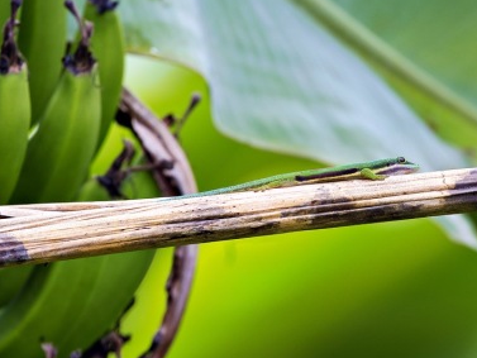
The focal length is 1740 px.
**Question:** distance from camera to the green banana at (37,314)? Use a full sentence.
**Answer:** The camera is separated from the green banana at (37,314) by 0.928 m.

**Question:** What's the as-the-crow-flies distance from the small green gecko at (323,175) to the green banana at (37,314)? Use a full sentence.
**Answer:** Between the small green gecko at (323,175) and the green banana at (37,314), the distance is 0.251 m.

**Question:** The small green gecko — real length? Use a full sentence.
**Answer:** The physical length of the small green gecko comes to roughly 0.097 m.

